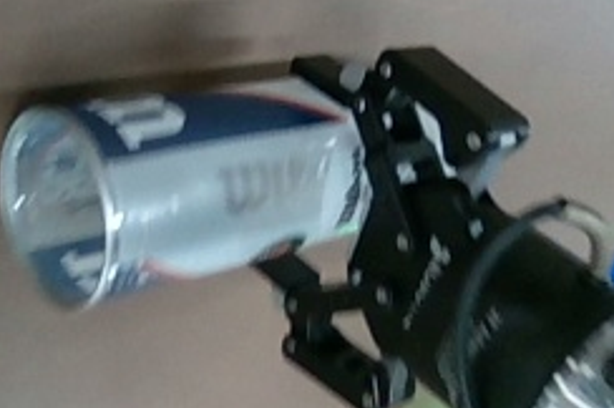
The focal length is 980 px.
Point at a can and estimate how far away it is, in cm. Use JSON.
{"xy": [177, 192], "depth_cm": 35.2}
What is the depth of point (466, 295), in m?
0.363
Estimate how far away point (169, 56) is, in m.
0.405
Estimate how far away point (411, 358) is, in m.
0.399
